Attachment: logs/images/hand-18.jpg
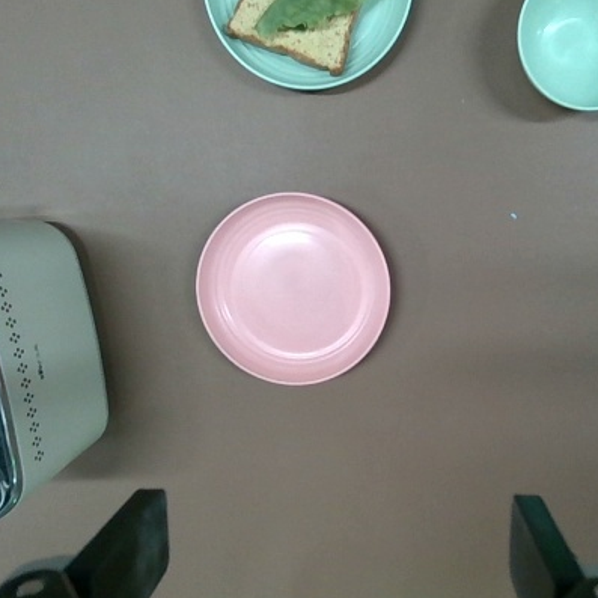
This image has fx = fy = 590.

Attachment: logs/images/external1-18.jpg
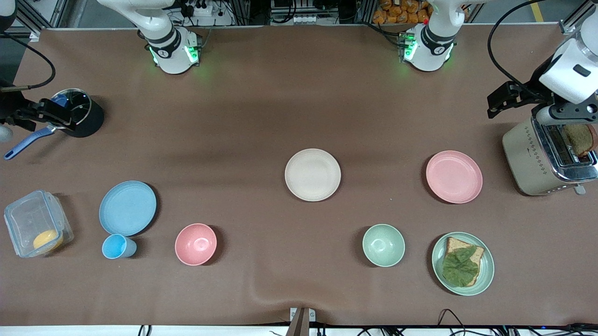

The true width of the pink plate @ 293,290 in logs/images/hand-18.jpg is 20.1 centimeters.
